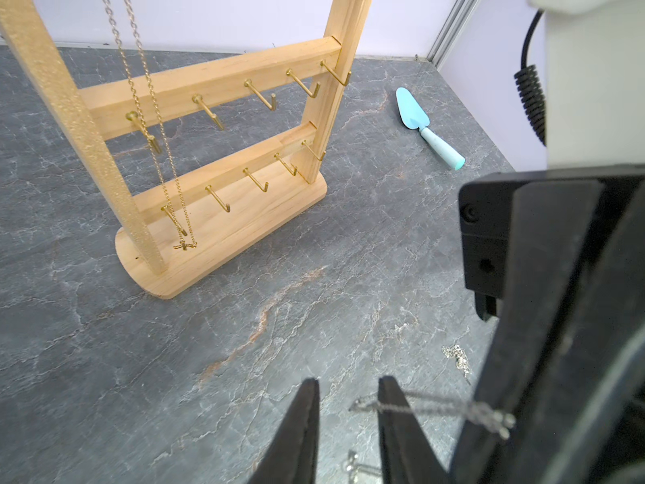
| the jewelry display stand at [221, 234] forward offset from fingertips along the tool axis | 21.9 centimetres. |
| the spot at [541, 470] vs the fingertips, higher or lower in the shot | Lower. |
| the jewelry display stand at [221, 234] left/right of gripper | Left. |
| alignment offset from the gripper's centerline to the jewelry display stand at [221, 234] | 14.0 centimetres to the left / 5.0 centimetres down. |
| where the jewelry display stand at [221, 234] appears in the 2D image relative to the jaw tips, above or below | Above. |
